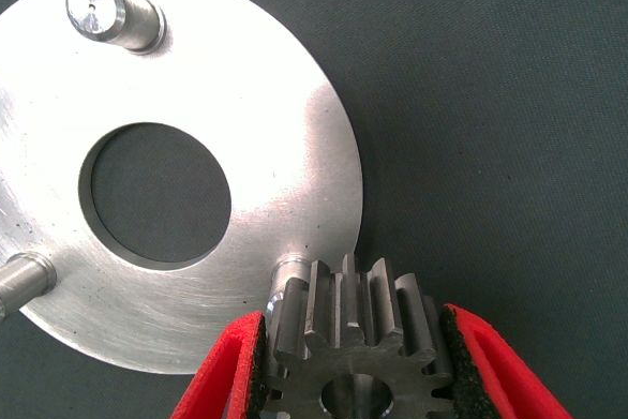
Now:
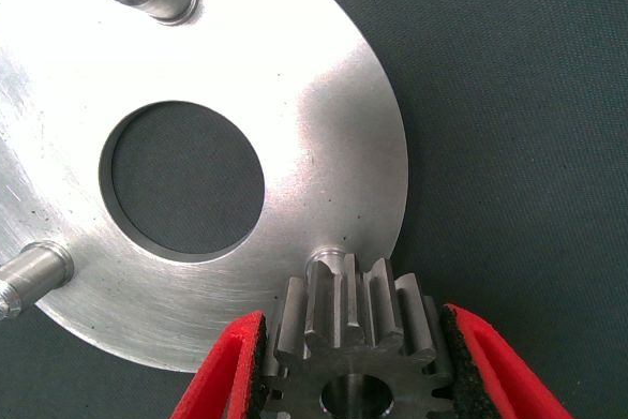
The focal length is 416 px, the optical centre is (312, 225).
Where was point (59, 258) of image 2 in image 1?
[42, 268]
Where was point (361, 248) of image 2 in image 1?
[322, 255]
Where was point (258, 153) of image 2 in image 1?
[224, 169]
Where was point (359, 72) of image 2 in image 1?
[314, 94]
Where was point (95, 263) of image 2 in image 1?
[77, 272]
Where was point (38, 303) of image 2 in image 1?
[22, 310]
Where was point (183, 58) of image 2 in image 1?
[153, 84]
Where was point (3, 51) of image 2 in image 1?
out of view
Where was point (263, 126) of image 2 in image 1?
[227, 145]
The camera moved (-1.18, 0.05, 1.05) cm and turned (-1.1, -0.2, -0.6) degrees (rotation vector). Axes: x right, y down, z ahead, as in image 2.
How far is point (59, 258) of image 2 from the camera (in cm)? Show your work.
Same point in image 1: (42, 268)
Lens distortion: small
Without the rotation = (42, 268) rotated by (1.1, 0.2, 0.6) degrees = (44, 257)
Disparity in x = 44 - 59 = -15 px
Pixels from centre = 44 - 312 = -268 px
Depth = (focal length * move right - pixels from centre * move ahead) / disparity = (416 * (-1.18) - (-268) * 1.05) / (-15) = (-490.88 - (-281.4)) / (-15) = -209.48 / (-15) = 14.0 cm
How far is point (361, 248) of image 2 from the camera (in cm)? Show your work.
Same point in image 1: (322, 255)
Lens distortion: small
Without the rotation = (322, 255) rotated by (1.1, 0.2, 0.6) degrees = (323, 247)
Disparity in x = 323 - 361 = -38 px
Pixels from centre = 323 - 312 = 11 px
Depth = (focal length * move right - pixels from centre * move ahead) / disparity = (416 * (-1.18) - 11 * 1.05) / (-38) = (-490.88 - 11.55) / (-38) = -502.43 / (-38) = 13.2 cm
